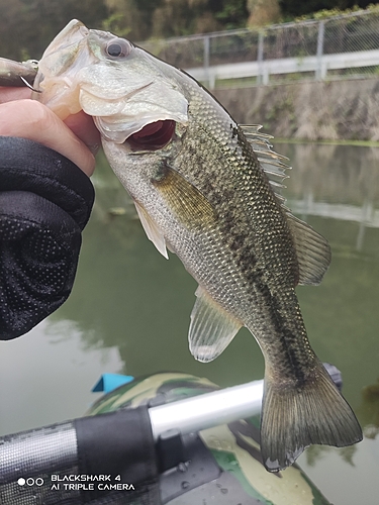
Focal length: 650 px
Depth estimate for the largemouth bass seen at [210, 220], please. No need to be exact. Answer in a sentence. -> Relative to the camera, the largemouth bass seen at [210, 220] sits at a depth of 370mm.
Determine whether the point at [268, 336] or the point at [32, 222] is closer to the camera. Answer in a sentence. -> Between the point at [268, 336] and the point at [32, 222], the one that comes first in depth is the point at [32, 222].
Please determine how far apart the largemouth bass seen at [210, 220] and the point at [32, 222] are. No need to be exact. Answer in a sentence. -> A string stretched from the largemouth bass seen at [210, 220] to the point at [32, 222] would measure 100mm.
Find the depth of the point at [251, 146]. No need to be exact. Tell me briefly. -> The point at [251, 146] appears at a camera distance of 380mm.
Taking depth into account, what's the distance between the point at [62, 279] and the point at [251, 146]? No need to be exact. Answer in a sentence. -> The 3D distance between the point at [62, 279] and the point at [251, 146] comes to 134mm.
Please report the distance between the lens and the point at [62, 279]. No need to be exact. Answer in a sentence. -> Along the camera's viewing axis, the point at [62, 279] is 352mm out.
